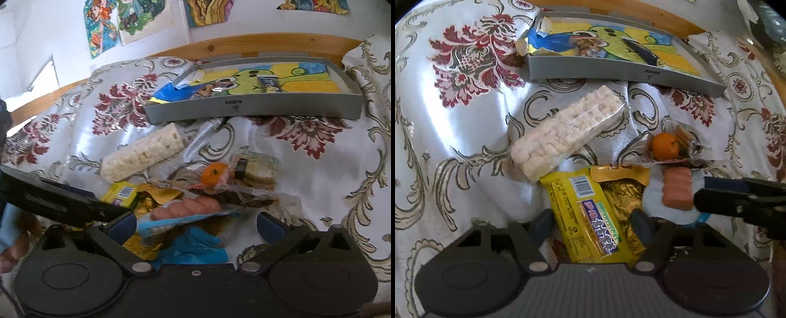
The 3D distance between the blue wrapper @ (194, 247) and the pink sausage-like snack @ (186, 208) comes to 3.7 centimeters.
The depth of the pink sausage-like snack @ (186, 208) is 15.8 centimeters.
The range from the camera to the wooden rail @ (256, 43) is 40.7 centimeters.
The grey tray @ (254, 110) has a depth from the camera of 23.7 centimeters.
